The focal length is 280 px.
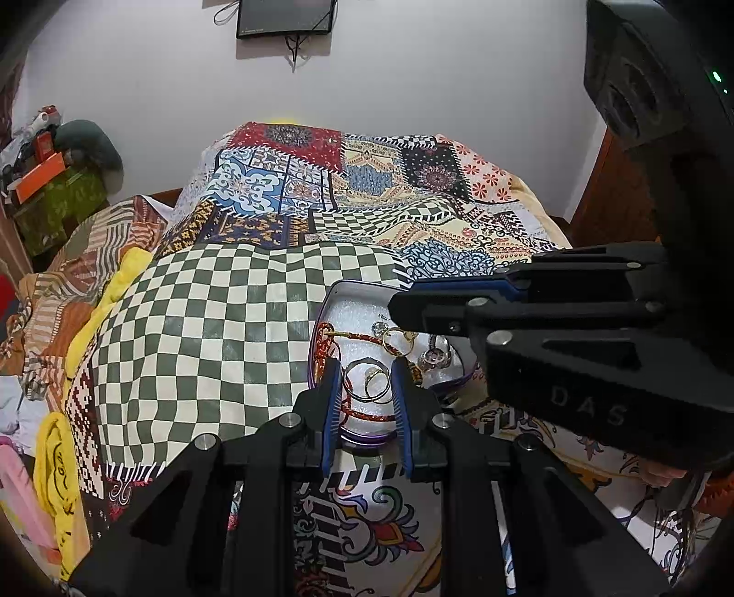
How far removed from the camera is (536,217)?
520 millimetres

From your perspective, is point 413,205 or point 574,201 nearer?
point 413,205

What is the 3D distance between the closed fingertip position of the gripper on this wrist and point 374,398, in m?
0.021

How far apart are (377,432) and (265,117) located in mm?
1339

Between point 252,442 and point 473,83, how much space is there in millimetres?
1584

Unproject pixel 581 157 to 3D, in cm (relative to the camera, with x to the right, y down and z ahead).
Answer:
(154.3, -99.9, 141.0)

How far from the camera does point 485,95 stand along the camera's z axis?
1101mm

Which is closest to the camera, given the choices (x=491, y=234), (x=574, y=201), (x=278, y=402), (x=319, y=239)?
(x=278, y=402)

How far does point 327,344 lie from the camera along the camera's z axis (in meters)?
0.154

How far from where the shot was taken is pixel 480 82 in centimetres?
104.6

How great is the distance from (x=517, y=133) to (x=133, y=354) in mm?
1824

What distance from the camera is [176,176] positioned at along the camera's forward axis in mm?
1080

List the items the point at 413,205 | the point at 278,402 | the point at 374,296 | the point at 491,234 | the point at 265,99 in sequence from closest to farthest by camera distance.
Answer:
the point at 278,402 → the point at 374,296 → the point at 491,234 → the point at 413,205 → the point at 265,99

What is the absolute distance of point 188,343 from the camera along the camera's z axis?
15.2 centimetres

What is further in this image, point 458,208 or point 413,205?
point 458,208

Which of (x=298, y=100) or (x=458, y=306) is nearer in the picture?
(x=458, y=306)

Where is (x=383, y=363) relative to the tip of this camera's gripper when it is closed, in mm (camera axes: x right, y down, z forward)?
(9, 3, 26)

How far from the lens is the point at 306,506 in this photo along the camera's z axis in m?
0.107

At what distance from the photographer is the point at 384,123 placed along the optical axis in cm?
117.2

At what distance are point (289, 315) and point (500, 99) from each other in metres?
1.602

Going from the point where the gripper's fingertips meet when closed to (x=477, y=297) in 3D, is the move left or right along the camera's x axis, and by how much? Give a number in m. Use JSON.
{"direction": "right", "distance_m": 0.040}

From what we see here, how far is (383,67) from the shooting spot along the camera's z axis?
0.958 m

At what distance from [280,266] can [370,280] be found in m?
0.071

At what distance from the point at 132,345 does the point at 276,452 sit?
157 millimetres

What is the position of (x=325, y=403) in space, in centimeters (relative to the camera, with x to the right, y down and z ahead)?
(-1.4, 3.7, 9.1)

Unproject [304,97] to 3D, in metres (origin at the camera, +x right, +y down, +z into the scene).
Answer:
(-0.281, -0.881, 1.004)

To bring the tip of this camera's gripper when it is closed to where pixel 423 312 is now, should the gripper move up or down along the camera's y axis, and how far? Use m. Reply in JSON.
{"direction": "up", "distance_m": 0.028}
